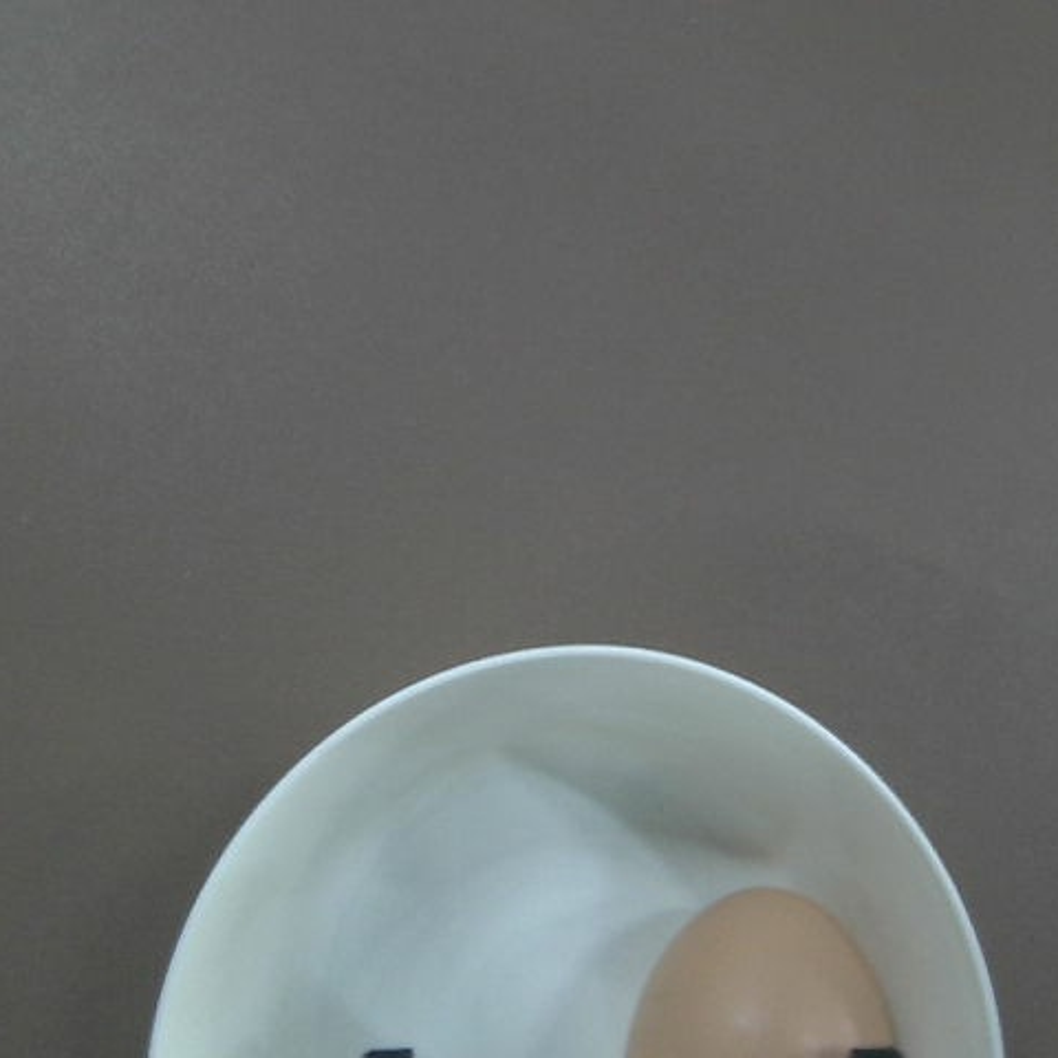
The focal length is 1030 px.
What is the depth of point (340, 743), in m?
0.146
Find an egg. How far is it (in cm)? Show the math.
Position in the image: (765, 979)
Edges: (651, 973), (871, 973)
Apparent size = 871 − 651 = 220 px
True size ≈ 3.5 cm
Depth = focal length × true size ÷ apparent size = 1030 × 3.5 ÷ 220 = 16.4 cm
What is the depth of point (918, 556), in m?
0.214
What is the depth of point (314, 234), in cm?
21.9
